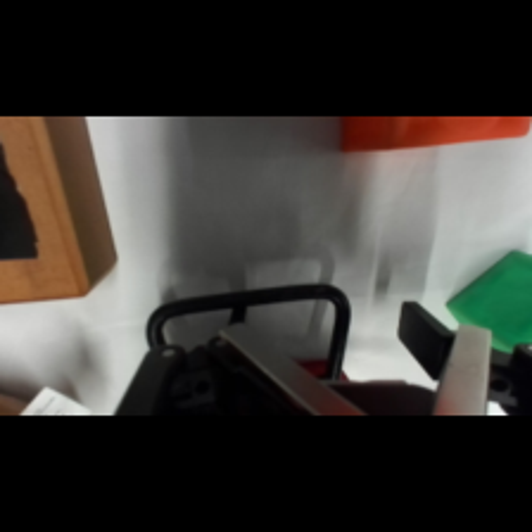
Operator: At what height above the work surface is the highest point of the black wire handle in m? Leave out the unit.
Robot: 0.031
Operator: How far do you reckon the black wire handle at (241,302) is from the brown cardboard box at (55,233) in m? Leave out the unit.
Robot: 0.086
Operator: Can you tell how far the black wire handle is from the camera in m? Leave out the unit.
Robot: 0.151
